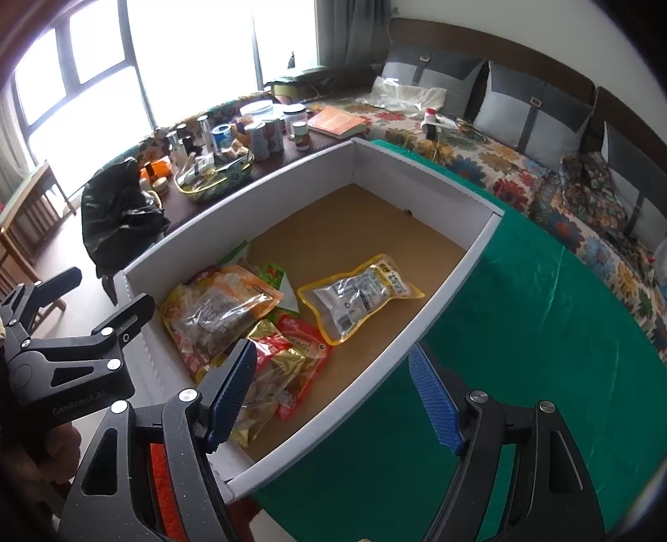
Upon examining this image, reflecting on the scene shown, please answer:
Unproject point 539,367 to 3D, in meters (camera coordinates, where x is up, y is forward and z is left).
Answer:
(-0.131, 0.263, -0.299)

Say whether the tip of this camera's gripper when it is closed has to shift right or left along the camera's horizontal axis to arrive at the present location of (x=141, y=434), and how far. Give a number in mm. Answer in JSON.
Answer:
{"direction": "left", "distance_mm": 66}

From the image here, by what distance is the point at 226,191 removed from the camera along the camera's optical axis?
2.195ft

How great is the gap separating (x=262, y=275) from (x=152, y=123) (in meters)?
3.28

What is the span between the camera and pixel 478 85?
0.87 m

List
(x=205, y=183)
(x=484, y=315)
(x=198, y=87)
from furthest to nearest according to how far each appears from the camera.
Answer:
(x=198, y=87) > (x=205, y=183) > (x=484, y=315)

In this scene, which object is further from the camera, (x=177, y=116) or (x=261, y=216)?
(x=177, y=116)

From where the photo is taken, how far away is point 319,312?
32.2cm

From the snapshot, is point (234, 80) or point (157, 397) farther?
point (234, 80)

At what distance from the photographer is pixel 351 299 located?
0.33 metres

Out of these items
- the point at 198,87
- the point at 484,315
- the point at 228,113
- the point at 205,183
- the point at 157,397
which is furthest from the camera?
the point at 198,87

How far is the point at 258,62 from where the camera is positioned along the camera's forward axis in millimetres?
2331

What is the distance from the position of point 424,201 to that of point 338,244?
16.4 centimetres

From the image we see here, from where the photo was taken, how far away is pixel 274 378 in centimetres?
25.5

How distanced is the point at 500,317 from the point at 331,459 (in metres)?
0.30

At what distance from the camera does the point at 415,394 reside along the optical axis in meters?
0.27

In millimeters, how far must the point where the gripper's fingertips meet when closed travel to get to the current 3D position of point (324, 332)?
181

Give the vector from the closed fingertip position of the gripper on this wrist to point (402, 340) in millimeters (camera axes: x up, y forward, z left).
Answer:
(-17, 75, -58)

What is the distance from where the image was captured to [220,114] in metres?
1.05

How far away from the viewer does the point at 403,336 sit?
20.6cm

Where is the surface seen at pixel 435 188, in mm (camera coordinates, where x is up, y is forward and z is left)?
(139, 370, -166)

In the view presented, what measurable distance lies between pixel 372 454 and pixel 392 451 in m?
0.02

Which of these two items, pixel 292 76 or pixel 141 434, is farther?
pixel 292 76

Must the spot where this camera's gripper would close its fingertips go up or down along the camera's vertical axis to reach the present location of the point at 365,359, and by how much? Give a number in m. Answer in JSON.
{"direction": "down", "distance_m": 0.063}

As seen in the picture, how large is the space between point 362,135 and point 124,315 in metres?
1.01

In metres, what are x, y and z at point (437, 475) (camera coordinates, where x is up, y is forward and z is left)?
(-0.221, 0.204, -0.118)

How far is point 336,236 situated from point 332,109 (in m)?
0.82
